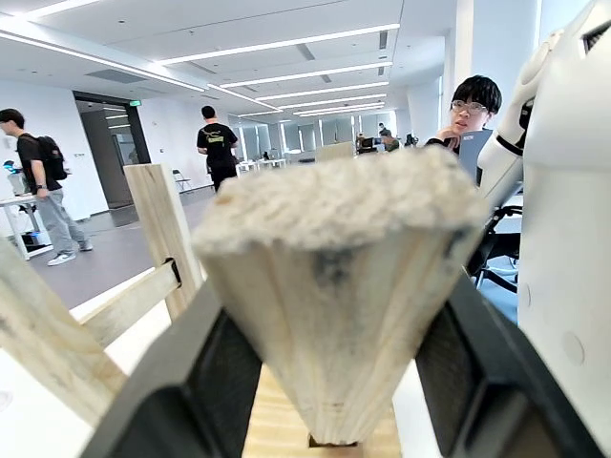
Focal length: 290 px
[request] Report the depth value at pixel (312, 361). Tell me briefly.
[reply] Maybe 7 cm.
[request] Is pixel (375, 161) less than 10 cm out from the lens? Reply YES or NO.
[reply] YES.
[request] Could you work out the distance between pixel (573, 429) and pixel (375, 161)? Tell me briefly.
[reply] Estimated: 6 cm.
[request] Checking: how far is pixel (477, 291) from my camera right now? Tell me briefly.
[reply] About 6 cm.
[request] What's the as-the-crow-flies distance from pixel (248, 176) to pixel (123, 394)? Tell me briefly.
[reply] 5 cm or so.
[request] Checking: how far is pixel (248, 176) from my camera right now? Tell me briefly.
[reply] I'd estimate 6 cm.
